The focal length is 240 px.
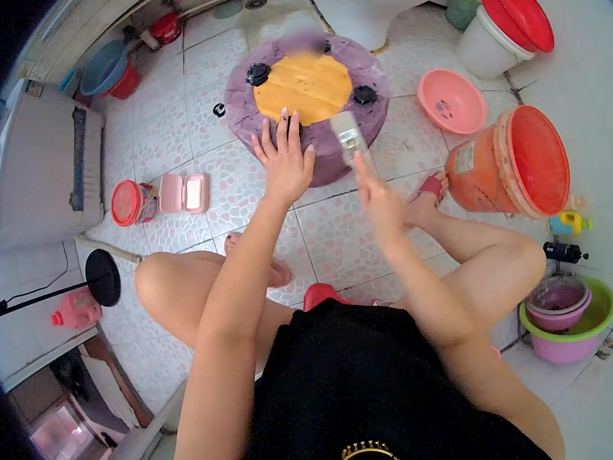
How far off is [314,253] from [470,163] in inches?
22.23

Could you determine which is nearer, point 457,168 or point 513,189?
point 513,189

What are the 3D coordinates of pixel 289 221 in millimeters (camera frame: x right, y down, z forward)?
(-53, -27, 763)

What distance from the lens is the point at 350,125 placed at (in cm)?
38.7

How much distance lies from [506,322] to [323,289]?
82.9 cm

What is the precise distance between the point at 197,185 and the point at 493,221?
3.497 ft

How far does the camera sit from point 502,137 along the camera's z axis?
0.39 meters

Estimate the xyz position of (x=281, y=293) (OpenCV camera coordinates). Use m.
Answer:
(-0.085, 0.205, 0.762)

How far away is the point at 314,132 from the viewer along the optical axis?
417 mm

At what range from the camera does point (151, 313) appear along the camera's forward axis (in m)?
0.28

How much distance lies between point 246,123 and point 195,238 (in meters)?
0.49

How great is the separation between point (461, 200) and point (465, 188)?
0.08 meters

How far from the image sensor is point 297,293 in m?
0.76

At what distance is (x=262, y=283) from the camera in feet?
1.07

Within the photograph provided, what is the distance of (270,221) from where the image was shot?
1.181ft

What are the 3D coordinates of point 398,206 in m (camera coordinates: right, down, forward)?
(0.144, -0.039, 0.360)

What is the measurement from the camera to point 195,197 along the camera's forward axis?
0.73 m

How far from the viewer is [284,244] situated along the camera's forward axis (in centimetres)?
76.3

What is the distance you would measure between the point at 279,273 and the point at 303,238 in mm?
134
